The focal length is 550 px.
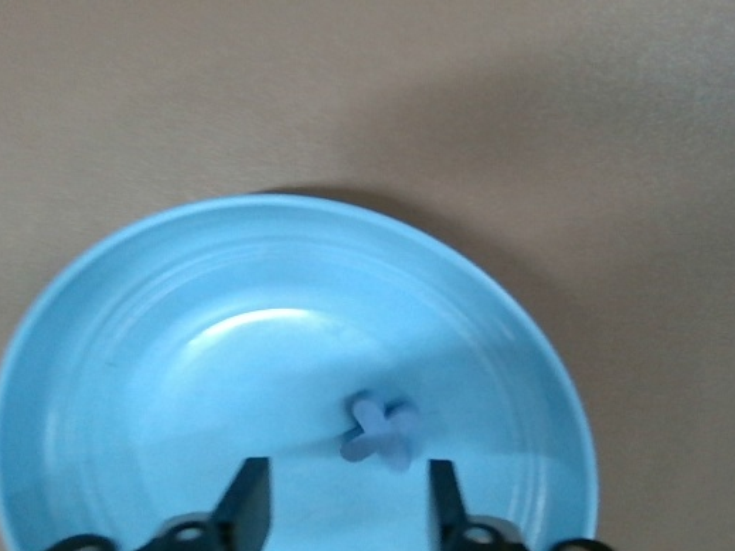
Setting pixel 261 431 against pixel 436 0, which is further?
pixel 261 431

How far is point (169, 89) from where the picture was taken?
180 millimetres

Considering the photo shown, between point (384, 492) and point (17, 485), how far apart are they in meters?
0.128

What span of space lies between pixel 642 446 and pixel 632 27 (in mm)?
138

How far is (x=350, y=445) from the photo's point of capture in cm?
18.6

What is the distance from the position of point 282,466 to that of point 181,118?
0.410 ft

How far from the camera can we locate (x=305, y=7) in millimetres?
171

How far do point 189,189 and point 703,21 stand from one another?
0.167 meters

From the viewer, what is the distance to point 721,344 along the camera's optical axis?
0.179 m

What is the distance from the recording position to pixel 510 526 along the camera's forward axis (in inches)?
4.76

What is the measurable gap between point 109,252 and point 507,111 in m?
0.129

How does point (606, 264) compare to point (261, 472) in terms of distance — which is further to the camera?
point (606, 264)

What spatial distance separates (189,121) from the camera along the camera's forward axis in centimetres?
18.1

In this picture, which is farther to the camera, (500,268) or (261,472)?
(500,268)

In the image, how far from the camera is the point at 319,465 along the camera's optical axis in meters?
0.196

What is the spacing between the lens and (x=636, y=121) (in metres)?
0.169

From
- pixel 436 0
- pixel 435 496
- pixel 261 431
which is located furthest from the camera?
pixel 261 431

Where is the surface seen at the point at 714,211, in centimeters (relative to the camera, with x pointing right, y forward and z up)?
(11.0, 17.1, 2.0)

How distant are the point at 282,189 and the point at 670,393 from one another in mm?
149

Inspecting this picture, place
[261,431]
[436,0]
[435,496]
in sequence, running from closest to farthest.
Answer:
1. [435,496]
2. [436,0]
3. [261,431]

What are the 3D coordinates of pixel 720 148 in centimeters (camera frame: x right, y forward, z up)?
(10.9, 16.8, 3.9)

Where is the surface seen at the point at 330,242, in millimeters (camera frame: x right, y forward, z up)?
(-11, 170, 10)

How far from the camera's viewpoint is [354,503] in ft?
0.649
